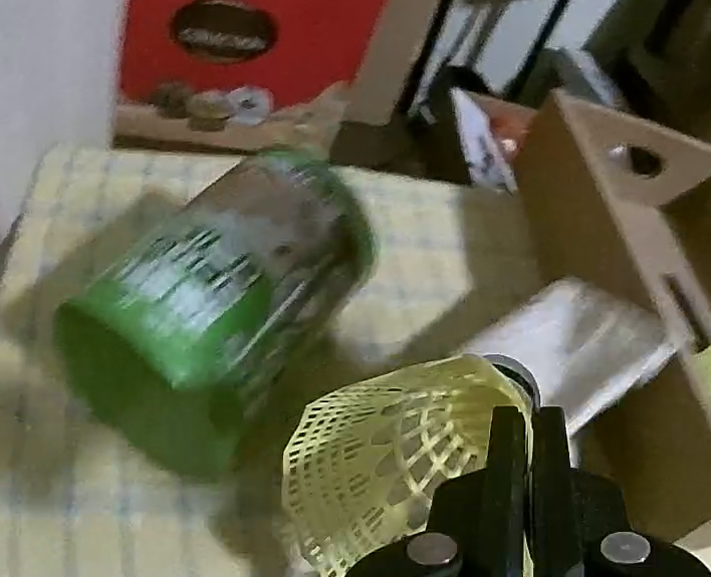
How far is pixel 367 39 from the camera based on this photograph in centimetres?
64.0

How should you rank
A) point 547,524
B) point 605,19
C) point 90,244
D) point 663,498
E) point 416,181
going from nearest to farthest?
point 547,524 → point 663,498 → point 90,244 → point 416,181 → point 605,19

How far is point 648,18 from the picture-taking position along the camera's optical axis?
1056 millimetres

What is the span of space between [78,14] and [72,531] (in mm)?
367

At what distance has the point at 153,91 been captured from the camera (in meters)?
0.644

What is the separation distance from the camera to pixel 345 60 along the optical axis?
65.9 centimetres

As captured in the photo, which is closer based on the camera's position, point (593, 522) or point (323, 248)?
point (593, 522)

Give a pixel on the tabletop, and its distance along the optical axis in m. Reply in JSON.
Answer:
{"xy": [68, 524], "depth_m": 0.255}

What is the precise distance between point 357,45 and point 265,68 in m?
0.103

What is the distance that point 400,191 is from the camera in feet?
1.551

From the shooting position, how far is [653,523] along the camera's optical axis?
30.0 centimetres

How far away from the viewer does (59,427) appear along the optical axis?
28.5 cm

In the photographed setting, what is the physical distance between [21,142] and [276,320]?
22.2 centimetres

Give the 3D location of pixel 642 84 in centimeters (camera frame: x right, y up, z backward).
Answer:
(50.8, 37.7, -100.0)

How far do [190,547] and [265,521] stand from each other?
0.130 feet

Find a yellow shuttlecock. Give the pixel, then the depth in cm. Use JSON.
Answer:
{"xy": [388, 464], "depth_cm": 14.8}

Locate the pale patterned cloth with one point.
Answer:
[570,334]

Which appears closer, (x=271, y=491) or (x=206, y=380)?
(x=206, y=380)

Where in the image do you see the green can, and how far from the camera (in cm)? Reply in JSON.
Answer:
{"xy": [208, 324], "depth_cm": 23.8}

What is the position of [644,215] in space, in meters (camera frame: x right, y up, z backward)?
(0.279, 0.072, -0.556)

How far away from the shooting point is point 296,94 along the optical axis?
2.237 ft
